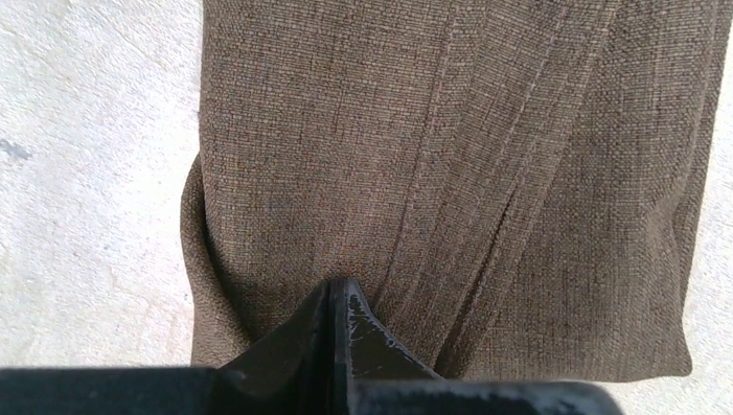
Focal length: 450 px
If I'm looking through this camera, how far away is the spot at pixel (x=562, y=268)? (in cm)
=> 14.5
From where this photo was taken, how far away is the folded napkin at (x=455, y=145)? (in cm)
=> 13.6
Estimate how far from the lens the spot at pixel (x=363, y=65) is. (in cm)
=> 13.1
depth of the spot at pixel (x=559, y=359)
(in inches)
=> 6.0
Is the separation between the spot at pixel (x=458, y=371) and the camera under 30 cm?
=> Yes
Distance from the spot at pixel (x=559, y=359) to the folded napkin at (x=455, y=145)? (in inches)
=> 3.2
